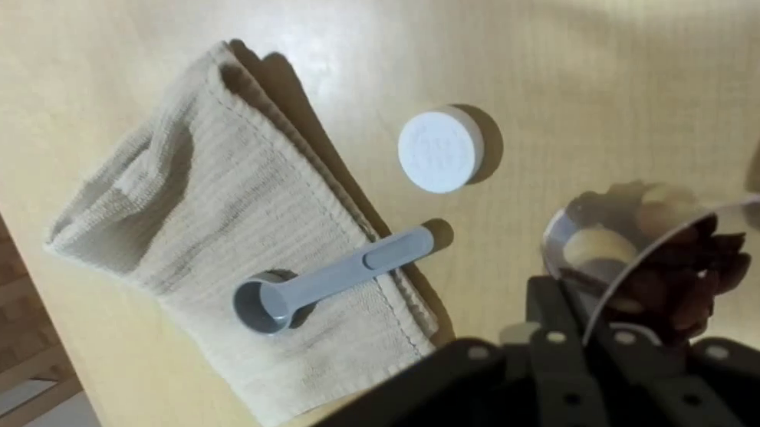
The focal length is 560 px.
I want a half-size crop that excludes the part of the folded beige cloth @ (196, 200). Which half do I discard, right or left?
left
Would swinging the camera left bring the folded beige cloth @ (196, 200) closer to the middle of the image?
yes
